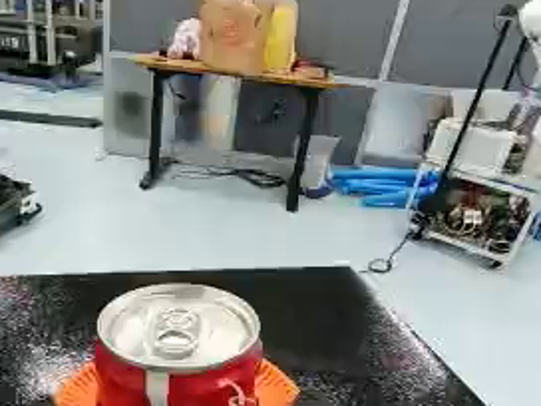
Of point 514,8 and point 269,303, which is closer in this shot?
point 269,303

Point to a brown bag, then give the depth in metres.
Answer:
[233,32], 2.355 metres

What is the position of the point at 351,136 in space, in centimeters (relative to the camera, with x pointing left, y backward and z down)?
(-48.5, -331.0, -39.8)

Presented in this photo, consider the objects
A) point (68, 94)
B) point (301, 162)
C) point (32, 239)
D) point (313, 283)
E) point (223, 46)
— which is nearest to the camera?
point (313, 283)

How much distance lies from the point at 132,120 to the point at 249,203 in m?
1.09

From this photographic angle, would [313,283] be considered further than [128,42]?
No

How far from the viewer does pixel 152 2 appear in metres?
2.95

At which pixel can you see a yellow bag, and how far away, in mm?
(277, 36), 2427 mm

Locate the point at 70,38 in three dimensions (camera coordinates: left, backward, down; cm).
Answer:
(222.6, -536.7, -181.3)

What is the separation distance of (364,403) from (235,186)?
9.392 feet

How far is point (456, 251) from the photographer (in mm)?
2733

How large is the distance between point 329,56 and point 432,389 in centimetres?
291.4

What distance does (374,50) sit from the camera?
3.10m

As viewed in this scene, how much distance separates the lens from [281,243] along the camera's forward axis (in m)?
2.47

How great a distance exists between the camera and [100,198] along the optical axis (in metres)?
2.63

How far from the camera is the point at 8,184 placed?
2176mm

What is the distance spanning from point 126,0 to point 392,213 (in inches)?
80.14

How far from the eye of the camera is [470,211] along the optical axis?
269.3 cm

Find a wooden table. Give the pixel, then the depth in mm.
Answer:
(303, 82), 2493 mm

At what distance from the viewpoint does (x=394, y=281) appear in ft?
7.54
